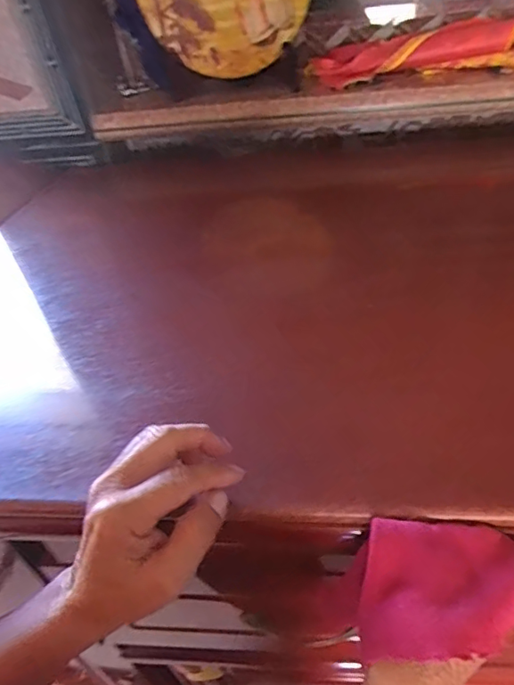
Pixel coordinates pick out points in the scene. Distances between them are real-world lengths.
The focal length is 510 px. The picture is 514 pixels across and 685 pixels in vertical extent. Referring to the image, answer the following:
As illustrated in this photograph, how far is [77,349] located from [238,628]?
0.303 meters

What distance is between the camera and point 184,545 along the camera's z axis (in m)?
0.273

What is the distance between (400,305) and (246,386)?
17.44 inches

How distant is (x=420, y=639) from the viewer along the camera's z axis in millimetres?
249

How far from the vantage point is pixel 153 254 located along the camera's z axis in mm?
1006

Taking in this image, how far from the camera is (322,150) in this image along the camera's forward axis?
0.907 meters

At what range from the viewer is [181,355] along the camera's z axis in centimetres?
125.9

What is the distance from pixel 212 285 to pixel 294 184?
291 millimetres

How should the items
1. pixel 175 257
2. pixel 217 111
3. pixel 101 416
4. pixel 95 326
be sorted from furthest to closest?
pixel 175 257 > pixel 217 111 > pixel 95 326 > pixel 101 416

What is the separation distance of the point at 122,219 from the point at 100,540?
75.9 cm

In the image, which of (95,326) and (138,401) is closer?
(138,401)

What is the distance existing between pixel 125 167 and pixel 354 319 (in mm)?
579

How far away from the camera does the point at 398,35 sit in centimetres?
82.1

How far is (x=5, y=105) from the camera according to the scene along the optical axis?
2.809ft

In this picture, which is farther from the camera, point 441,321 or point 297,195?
point 441,321

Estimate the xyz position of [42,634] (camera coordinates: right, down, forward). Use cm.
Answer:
(-12.0, 16.6, 29.4)

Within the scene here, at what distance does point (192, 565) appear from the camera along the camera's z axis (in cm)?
27.3

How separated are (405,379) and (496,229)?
1.380 feet

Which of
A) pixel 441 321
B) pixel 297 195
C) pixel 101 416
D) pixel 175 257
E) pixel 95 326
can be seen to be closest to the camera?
pixel 101 416

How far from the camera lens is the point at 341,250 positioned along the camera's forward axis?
1.045m

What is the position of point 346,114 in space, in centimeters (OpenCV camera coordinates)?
(13.6, -33.7, 78.1)

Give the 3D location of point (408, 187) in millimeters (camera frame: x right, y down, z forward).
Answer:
(276, -276, 922)

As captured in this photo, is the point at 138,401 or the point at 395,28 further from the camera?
the point at 395,28
